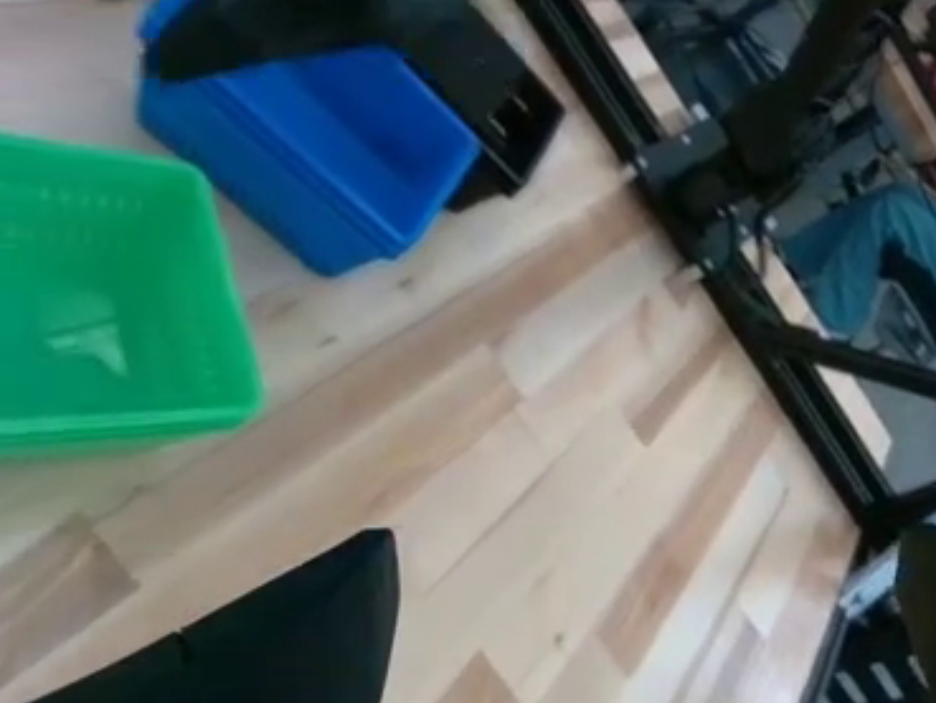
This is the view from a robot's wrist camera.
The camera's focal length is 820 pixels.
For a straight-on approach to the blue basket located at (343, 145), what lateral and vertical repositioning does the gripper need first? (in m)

left 0.149, up 0.043

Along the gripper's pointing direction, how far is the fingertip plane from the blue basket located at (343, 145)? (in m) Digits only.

0.420

